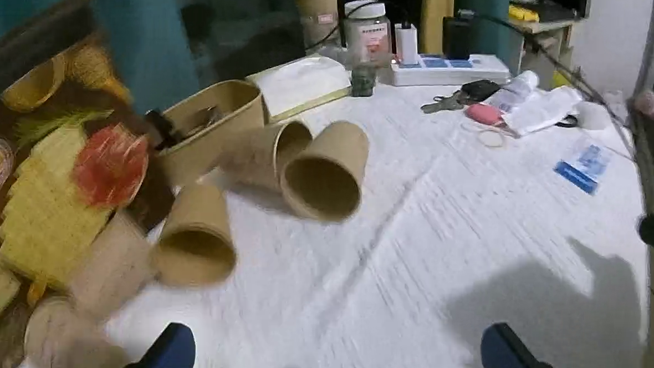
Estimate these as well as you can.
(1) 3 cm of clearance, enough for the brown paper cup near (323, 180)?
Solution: No.
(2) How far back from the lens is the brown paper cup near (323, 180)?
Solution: ~33.4 cm.
